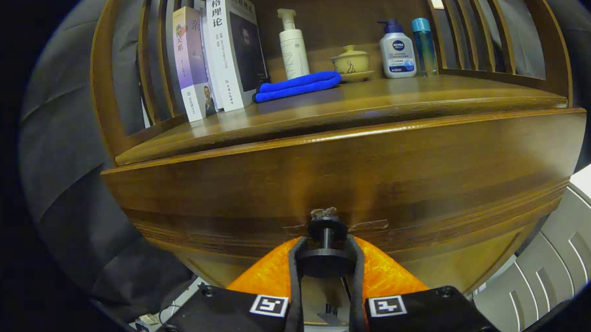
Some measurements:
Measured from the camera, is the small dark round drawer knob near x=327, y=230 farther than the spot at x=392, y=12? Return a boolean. false
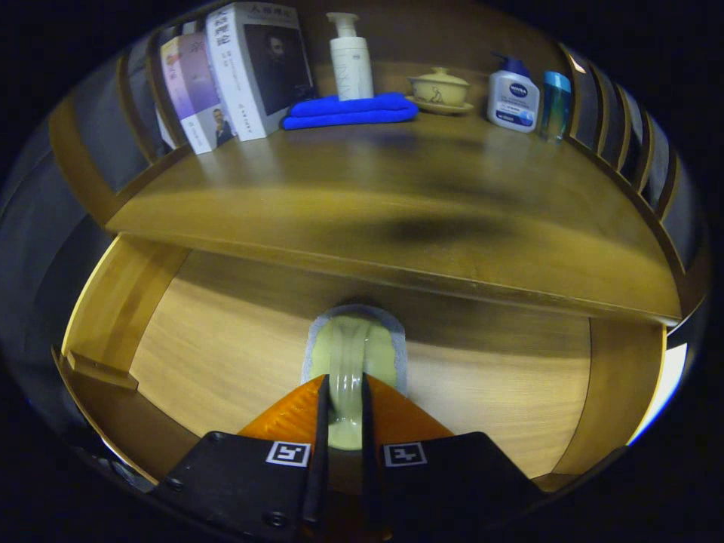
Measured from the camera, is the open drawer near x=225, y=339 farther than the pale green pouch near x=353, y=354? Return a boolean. true
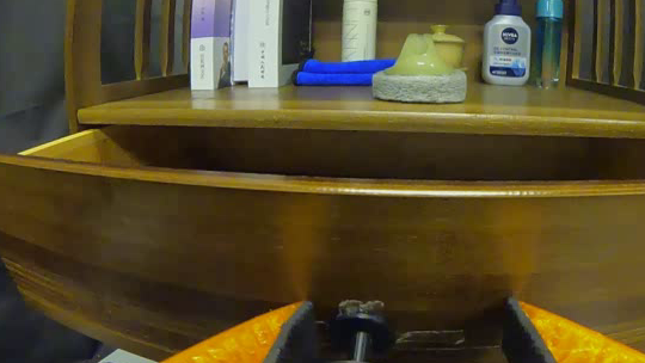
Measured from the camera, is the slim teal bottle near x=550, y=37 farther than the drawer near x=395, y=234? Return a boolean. true
